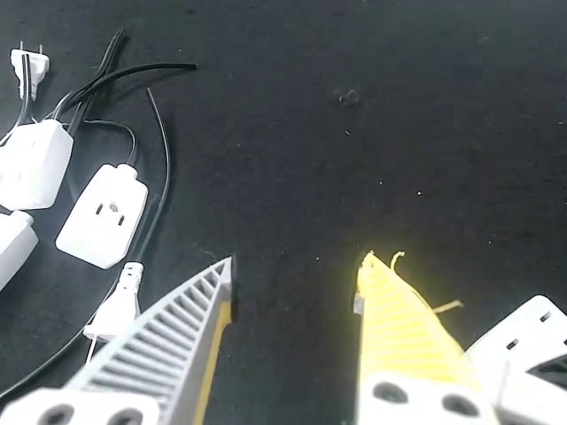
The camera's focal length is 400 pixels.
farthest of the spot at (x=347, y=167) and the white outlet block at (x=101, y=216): spot at (x=347, y=167)
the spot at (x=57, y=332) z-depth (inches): 7.6
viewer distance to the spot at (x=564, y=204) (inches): 9.5
